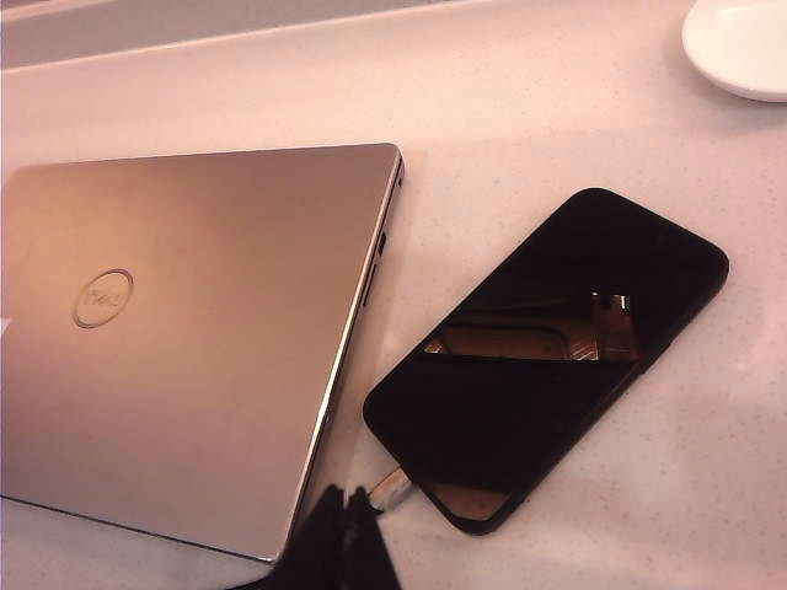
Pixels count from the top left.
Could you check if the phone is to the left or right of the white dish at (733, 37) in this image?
Left.
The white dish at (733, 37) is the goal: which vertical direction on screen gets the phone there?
Up.
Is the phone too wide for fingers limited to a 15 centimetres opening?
No.
